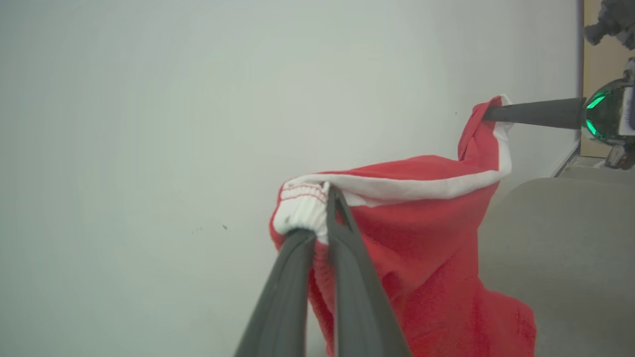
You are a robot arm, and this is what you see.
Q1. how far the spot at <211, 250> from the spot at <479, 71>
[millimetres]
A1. 767 millimetres.

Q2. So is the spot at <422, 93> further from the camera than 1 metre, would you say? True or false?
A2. False.

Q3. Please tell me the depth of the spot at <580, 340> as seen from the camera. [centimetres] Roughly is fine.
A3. 26 centimetres.

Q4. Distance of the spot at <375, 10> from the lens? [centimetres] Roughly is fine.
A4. 46 centimetres.

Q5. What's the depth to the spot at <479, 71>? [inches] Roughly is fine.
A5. 25 inches.

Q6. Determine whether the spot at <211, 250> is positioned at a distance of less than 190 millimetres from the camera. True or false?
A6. False.

